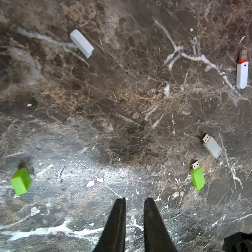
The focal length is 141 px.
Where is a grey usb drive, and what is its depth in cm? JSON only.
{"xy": [212, 146], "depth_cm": 23.6}
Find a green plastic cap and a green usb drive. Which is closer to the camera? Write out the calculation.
Green plastic cap: at (20, 181), depth ~ 12.8 cm
Green usb drive: at (197, 178), depth ~ 23.8 cm
Compare the depths: 12.8 < 23.8
Closer: green plastic cap
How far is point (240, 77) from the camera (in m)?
0.225
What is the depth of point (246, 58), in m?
0.220
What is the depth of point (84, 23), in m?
0.135
